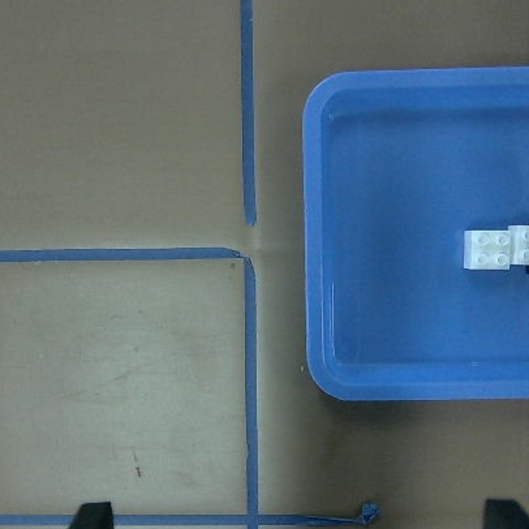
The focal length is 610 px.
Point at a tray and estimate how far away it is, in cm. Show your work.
Position in the image: (421, 157)
Opposite edges: (483, 69), (489, 397)
Size in the image = sqrt((489 - 483)**2 + (397 - 69)**2) = 328 px
Physical size ~ 24.4 cm
Depth = focal length * physical size / size in the image = 610 * 24.4 / 328 = 45.4 cm
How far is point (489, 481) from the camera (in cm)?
50.5
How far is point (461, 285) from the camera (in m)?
0.50
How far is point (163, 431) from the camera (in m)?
0.51
